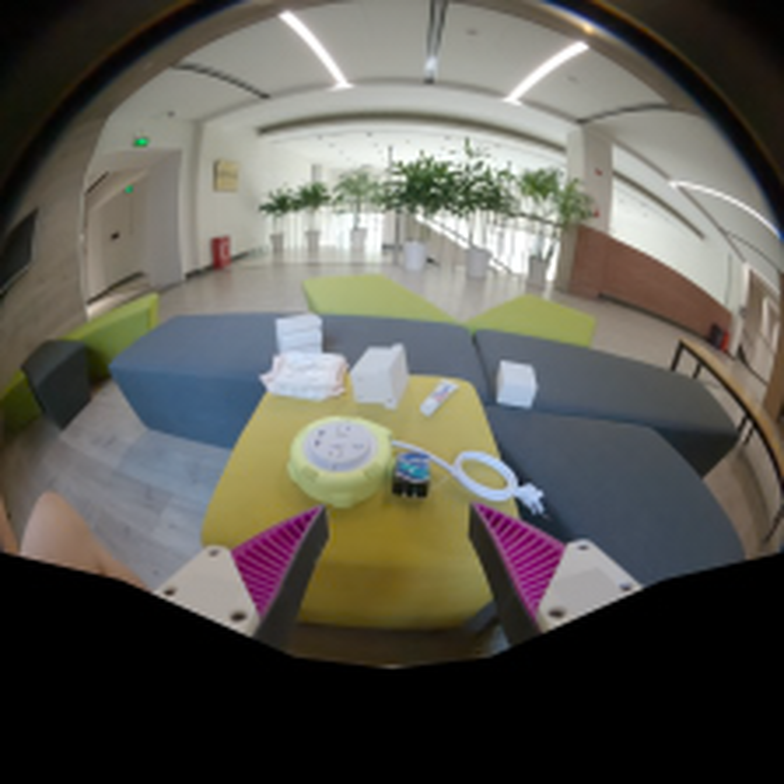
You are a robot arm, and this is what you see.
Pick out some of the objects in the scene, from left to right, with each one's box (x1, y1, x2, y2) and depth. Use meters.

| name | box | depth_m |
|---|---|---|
| wooden table | [203, 378, 497, 630] | 0.312 |
| red fire extinguisher box | [210, 234, 231, 270] | 4.288 |
| green potted plant | [259, 186, 298, 252] | 5.111 |
| white tissue pack | [262, 350, 346, 399] | 0.562 |
| white box | [276, 315, 322, 340] | 0.728 |
| green potted plant | [294, 182, 332, 252] | 5.106 |
| green upholstered bench | [304, 273, 458, 326] | 1.346 |
| green potted plant | [332, 168, 382, 248] | 5.001 |
| white box | [350, 343, 410, 410] | 0.519 |
| green potted plant | [385, 154, 455, 270] | 3.249 |
| green potted plant | [448, 140, 514, 276] | 3.262 |
| green upholstered bench | [466, 294, 595, 346] | 1.285 |
| white box | [497, 360, 536, 406] | 0.641 |
| green potted plant | [518, 168, 592, 284] | 3.330 |

